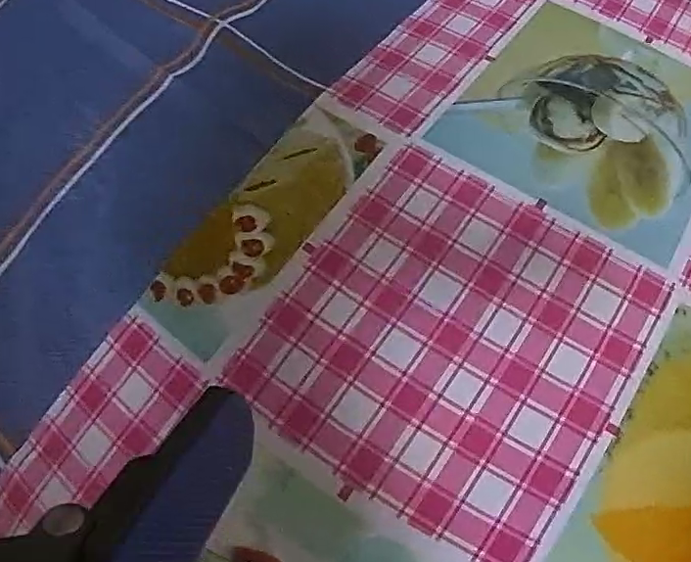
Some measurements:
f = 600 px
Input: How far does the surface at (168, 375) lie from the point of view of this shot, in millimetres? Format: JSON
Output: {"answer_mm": 213}
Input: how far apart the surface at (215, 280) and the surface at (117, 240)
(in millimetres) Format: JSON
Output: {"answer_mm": 52}
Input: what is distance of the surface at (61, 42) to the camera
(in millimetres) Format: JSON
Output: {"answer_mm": 309}
